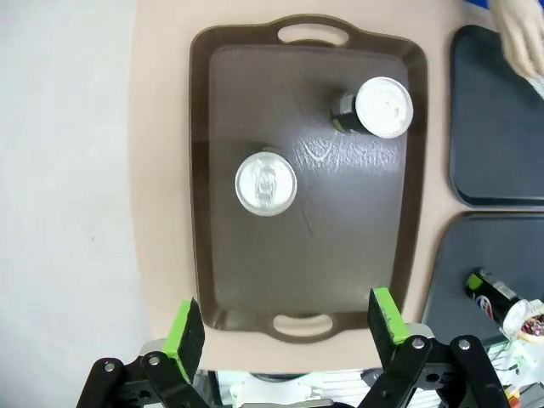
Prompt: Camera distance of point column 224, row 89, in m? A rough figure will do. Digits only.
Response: 0.35

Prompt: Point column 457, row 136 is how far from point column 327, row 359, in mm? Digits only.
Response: 393

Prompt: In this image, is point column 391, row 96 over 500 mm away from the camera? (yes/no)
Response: No.

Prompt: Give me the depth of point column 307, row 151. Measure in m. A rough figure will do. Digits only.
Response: 0.37

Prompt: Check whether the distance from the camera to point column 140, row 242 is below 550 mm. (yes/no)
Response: Yes.

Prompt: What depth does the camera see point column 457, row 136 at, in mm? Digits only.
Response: 364

